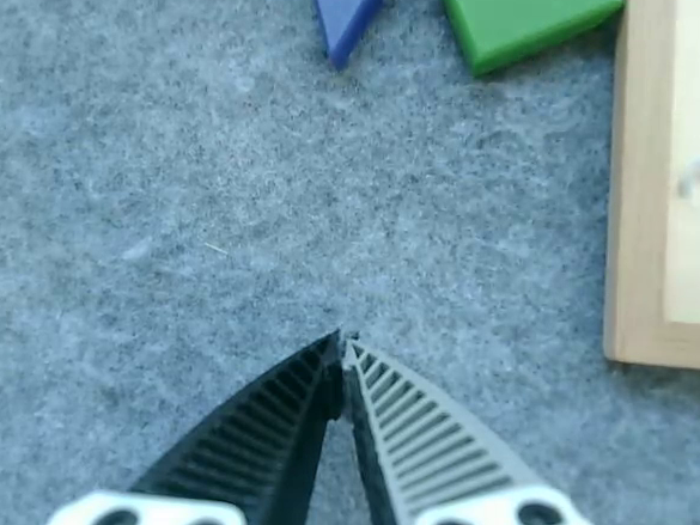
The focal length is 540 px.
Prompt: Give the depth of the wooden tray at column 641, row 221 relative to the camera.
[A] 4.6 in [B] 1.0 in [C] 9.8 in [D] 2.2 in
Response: [A] 4.6 in

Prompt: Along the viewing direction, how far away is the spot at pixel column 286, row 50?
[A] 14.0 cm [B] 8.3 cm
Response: [A] 14.0 cm

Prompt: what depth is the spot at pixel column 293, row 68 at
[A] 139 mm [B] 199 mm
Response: [A] 139 mm

